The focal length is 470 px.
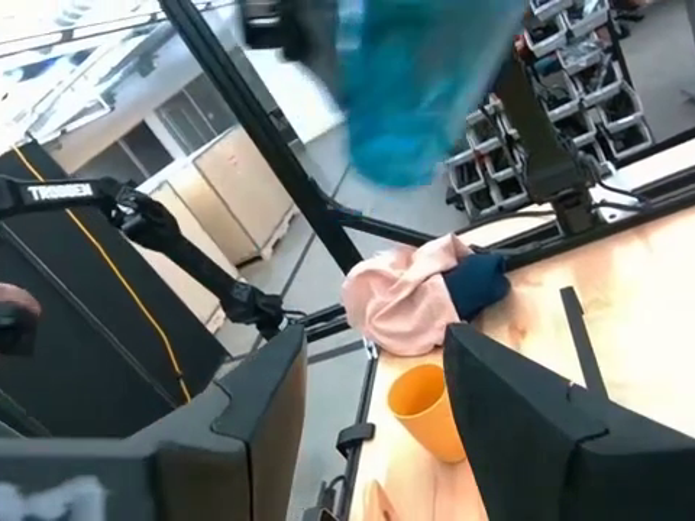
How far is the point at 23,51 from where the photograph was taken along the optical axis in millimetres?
3109

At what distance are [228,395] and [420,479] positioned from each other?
0.55 metres

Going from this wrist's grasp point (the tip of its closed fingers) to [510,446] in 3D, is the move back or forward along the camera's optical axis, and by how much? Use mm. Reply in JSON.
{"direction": "back", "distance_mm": 34}

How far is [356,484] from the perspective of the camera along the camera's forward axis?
1.958 feet

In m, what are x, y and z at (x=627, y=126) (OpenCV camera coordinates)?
(1.241, -0.595, 2.119)

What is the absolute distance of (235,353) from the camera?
320.0 centimetres

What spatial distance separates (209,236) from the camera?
4.02 meters

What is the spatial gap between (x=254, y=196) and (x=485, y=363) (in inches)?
176.94

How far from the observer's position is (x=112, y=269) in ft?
8.39

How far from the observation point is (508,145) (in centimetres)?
228.0

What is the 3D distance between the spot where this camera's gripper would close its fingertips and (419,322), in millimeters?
628

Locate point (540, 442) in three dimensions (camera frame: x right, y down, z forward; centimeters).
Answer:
(2.7, 2.6, 6.7)

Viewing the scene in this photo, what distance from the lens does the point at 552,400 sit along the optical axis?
0.07 metres

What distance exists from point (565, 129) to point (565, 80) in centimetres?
22.9

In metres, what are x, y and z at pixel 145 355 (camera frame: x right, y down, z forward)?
(-1.140, 0.534, 2.574)

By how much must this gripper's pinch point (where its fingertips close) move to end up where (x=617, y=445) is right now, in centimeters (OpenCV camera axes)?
(2.6, 0.2, -5.3)

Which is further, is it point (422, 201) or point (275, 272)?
point (275, 272)

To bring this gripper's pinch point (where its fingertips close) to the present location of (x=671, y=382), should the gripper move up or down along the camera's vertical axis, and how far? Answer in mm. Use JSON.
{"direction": "down", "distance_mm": 104}

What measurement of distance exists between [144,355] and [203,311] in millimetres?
690

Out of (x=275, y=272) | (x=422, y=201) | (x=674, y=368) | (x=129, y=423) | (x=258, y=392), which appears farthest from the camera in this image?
(x=275, y=272)

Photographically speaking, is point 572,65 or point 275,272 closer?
point 572,65

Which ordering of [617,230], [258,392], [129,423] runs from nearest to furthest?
1. [258,392]
2. [617,230]
3. [129,423]

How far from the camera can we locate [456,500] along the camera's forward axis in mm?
507

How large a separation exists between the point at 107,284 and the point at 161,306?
14.58 inches

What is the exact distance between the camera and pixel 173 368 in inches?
106.93

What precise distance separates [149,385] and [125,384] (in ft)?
0.51
